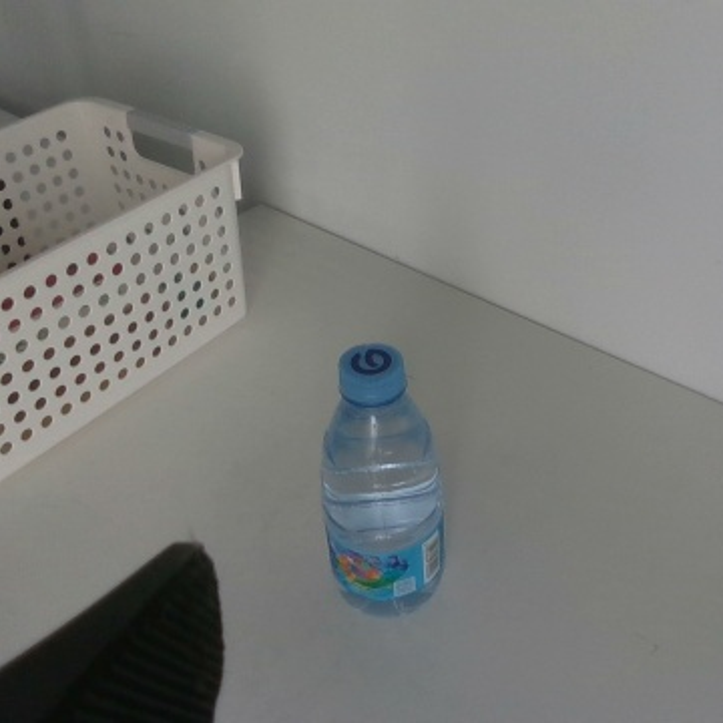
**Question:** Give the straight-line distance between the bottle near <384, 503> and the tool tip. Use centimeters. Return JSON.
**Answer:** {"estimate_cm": 33.7}

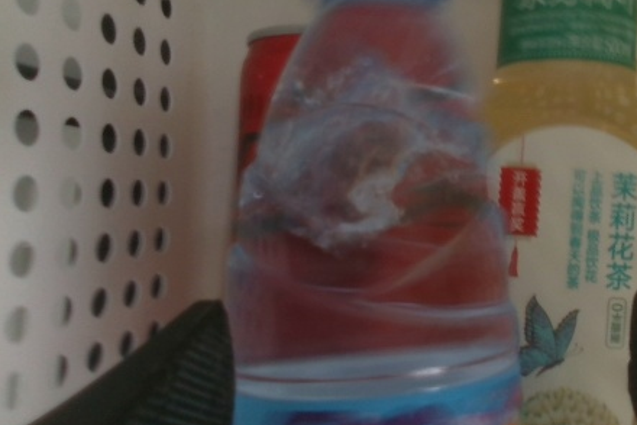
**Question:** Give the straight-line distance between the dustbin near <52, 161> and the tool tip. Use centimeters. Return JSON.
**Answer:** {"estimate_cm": 12.2}

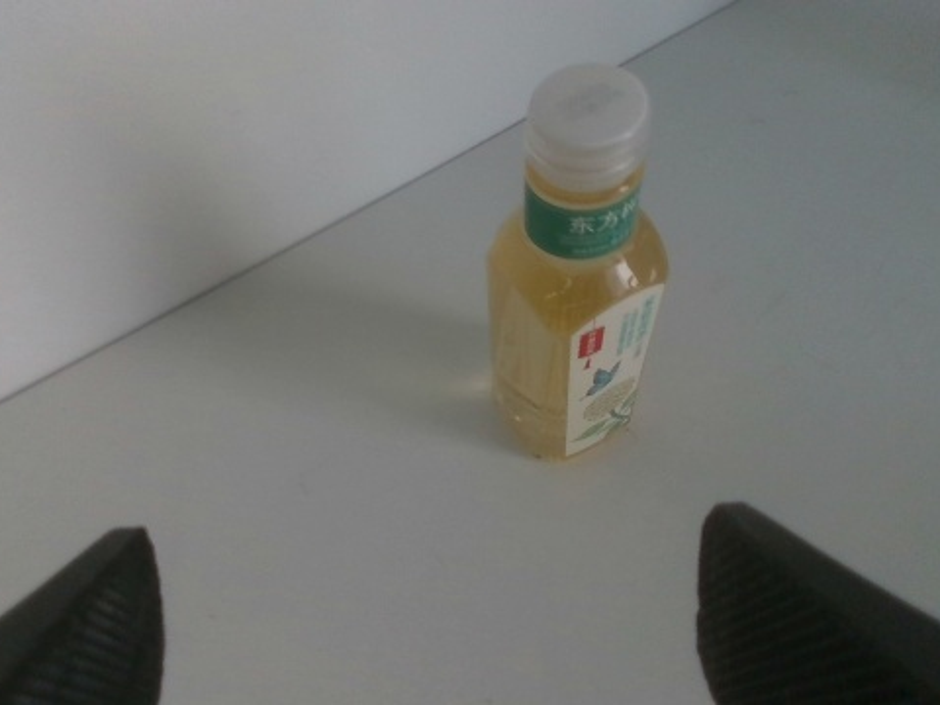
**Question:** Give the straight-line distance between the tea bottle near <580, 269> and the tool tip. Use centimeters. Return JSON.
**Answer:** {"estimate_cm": 22.3}

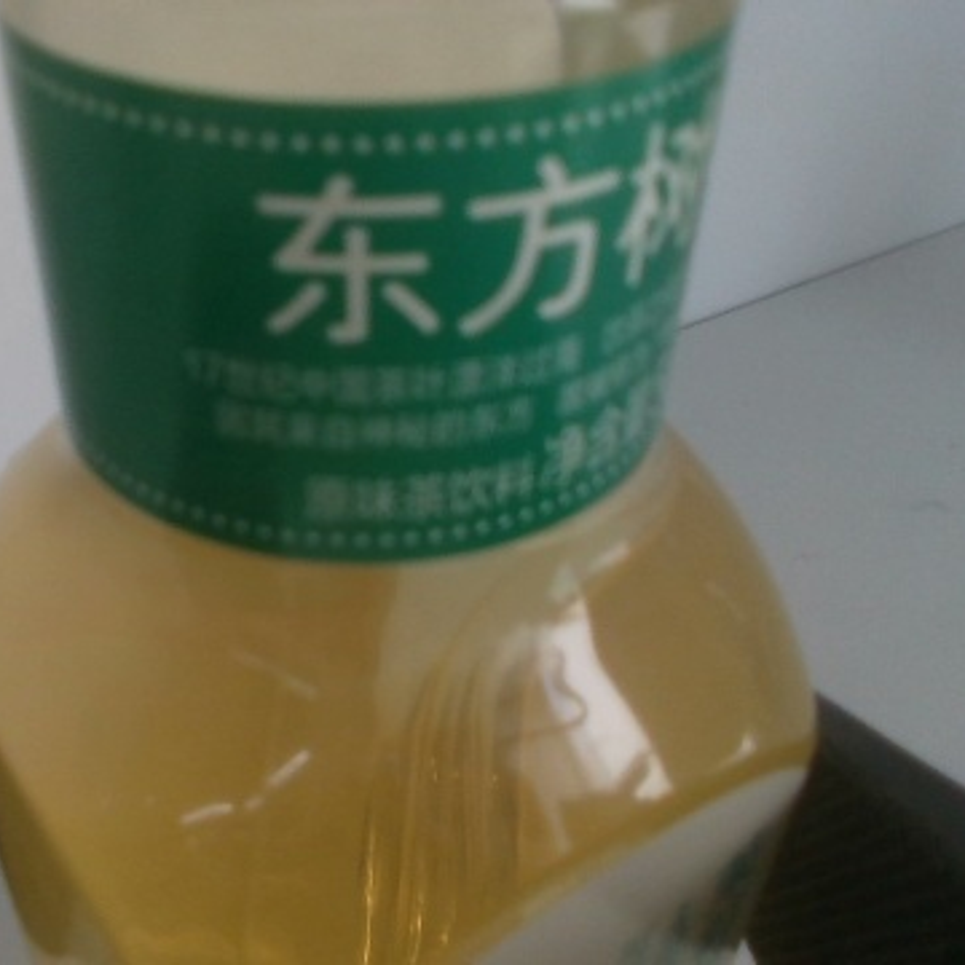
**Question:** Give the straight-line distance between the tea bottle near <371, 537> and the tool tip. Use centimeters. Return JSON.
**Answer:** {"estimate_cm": 20.1}

